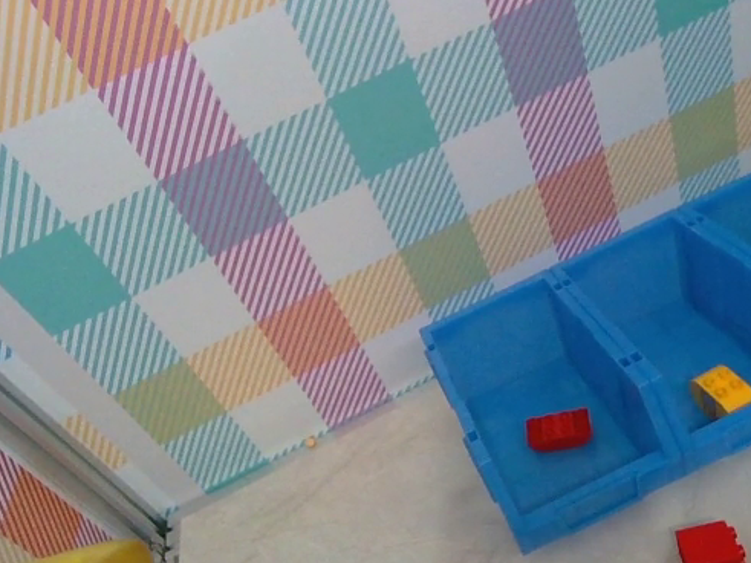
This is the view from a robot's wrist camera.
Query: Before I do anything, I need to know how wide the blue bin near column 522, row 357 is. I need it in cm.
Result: Roughly 14.9 centimeters
